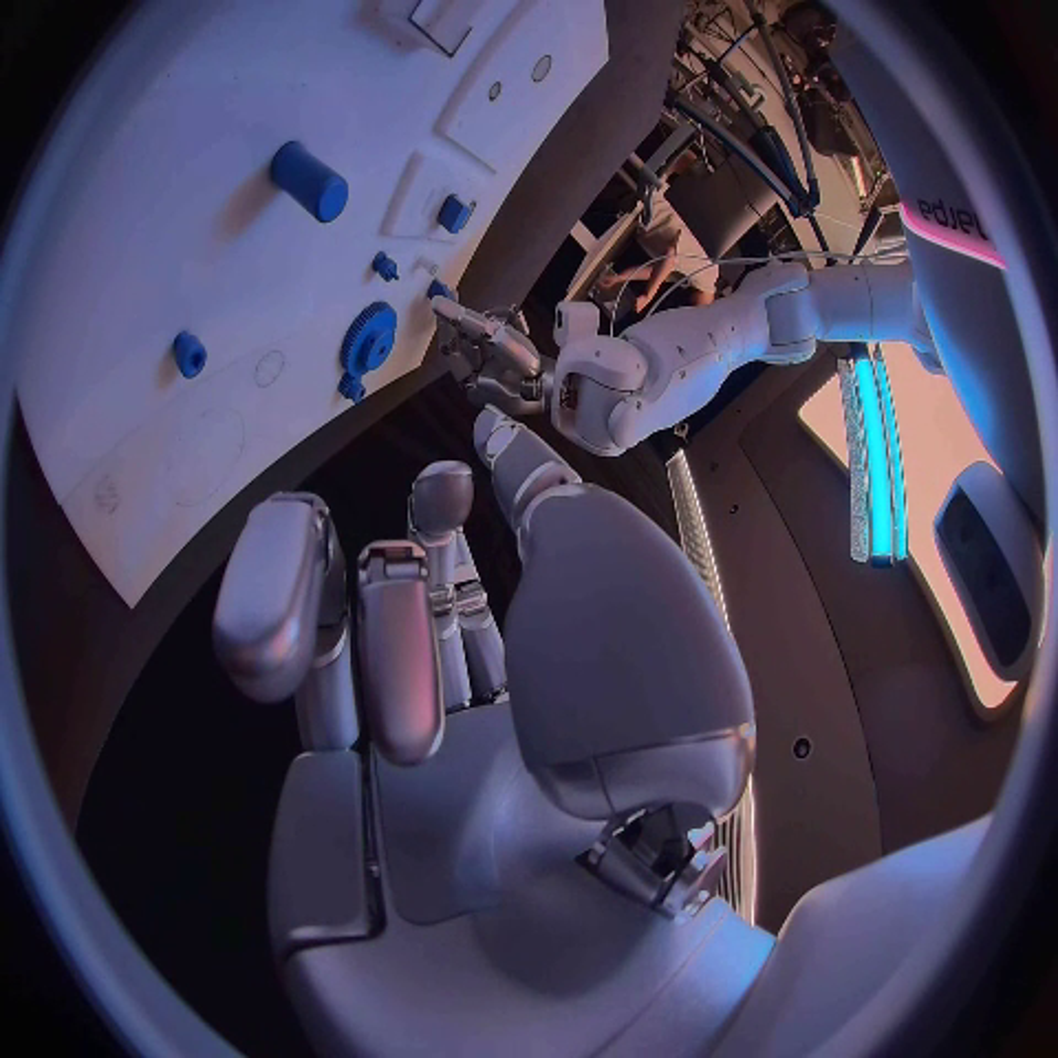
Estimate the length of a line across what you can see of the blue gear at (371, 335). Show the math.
Physical size: about 7.4 cm
Endpoints: (340, 385), (390, 307)
Size in the image = sqrt((390 - 340)^2 + (385 - 307)^2) = 93 px
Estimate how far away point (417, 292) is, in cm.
25.5
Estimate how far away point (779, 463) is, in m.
1.54
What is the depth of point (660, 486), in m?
2.33
